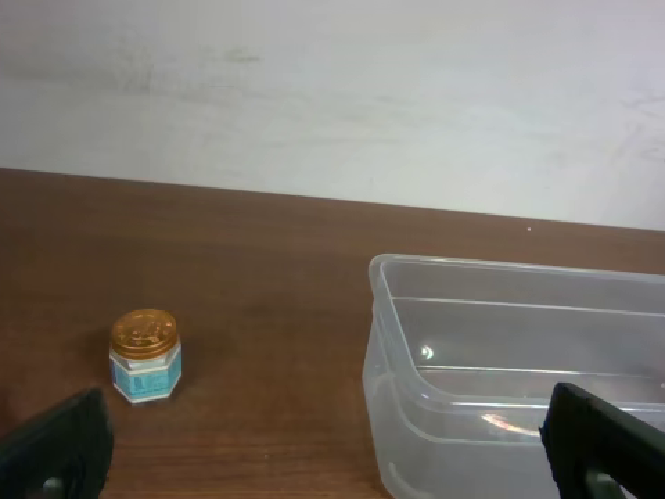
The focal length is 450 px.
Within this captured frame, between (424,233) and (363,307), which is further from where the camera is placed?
(424,233)

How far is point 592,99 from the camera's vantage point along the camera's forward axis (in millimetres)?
610

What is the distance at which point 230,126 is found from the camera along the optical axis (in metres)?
0.578

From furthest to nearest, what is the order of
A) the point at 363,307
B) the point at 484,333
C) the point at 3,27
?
the point at 3,27 → the point at 363,307 → the point at 484,333

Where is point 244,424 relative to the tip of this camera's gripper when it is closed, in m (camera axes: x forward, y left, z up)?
(0.197, 0.056, -0.080)

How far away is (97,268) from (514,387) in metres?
0.381

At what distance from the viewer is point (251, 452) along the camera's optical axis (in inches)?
10.82

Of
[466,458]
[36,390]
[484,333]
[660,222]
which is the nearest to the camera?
[466,458]

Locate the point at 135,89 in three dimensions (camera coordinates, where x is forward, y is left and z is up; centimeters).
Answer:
(54.4, 24.0, 19.4)

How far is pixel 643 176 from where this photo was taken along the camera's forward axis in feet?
2.223

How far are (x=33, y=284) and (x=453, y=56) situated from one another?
1.720ft

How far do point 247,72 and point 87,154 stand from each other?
232 millimetres

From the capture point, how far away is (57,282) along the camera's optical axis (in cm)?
39.1

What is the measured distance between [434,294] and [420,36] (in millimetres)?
368

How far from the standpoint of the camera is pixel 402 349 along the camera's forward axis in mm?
247

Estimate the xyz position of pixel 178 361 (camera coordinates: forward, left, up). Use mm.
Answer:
(298, 103, -74)

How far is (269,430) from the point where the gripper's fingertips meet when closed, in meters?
0.216

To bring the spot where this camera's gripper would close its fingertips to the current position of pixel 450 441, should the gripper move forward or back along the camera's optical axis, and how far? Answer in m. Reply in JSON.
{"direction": "forward", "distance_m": 0.135}

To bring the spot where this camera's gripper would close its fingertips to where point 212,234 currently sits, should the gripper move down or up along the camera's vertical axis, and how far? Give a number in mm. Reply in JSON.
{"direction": "up", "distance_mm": 50}

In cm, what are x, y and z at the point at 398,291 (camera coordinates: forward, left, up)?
(32.4, -4.7, -3.0)

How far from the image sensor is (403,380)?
0.773 ft

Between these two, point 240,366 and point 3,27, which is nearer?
point 240,366

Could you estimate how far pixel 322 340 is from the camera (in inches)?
14.81

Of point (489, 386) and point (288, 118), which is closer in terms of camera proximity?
point (489, 386)

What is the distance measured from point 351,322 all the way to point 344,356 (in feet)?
0.150

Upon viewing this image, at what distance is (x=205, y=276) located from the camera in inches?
16.94
